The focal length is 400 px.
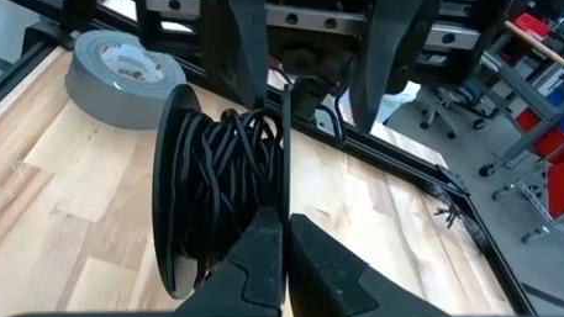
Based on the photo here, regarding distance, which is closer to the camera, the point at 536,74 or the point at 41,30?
the point at 41,30

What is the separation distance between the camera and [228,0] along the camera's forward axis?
15.6 centimetres

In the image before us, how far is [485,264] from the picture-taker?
66.0 centimetres

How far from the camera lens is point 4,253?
28.0 centimetres

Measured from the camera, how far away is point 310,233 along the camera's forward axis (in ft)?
0.30

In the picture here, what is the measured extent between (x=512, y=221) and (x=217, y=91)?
9.944 ft

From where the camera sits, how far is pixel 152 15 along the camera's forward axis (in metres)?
0.20

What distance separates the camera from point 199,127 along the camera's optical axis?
0.413 feet

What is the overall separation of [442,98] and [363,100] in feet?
12.80

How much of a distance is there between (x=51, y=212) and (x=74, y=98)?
16.3 cm

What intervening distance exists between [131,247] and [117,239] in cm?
1.4

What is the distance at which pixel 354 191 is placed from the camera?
612mm

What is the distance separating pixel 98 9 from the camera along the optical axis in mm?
560

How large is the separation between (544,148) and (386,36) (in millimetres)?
3591

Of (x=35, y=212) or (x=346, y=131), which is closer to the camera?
(x=35, y=212)

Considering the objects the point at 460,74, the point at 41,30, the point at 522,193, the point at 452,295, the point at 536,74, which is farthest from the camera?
the point at 536,74

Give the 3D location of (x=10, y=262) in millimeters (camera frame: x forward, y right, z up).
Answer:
(278, -202, -77)

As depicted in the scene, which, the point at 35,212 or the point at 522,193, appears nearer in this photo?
the point at 35,212

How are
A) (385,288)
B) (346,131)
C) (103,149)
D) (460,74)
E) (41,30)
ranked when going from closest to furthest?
(385,288) < (460,74) < (103,149) < (41,30) < (346,131)

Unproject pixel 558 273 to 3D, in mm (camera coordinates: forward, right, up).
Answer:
(2763, 1798, -752)

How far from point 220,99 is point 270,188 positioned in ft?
1.64

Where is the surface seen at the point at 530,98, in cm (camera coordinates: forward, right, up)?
(336.7, 197.2, 48.4)

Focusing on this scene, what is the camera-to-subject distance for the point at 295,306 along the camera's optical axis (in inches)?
3.55
